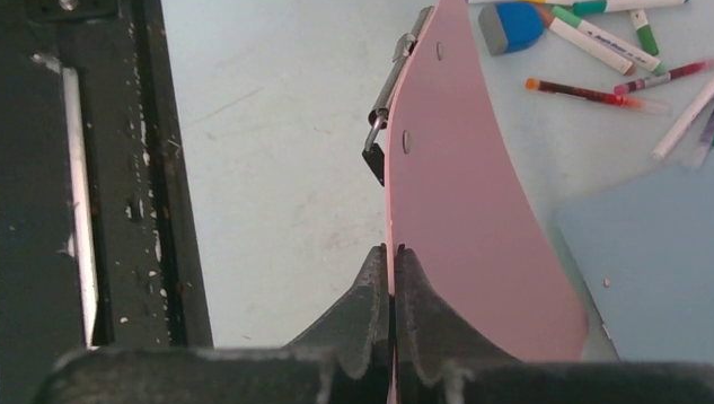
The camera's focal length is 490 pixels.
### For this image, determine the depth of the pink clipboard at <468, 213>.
roughly 20.4 centimetres

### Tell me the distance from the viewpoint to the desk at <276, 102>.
roughly 43.1 centimetres

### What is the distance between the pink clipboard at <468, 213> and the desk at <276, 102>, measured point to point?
roughly 27.1 centimetres

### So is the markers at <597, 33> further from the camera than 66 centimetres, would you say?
no

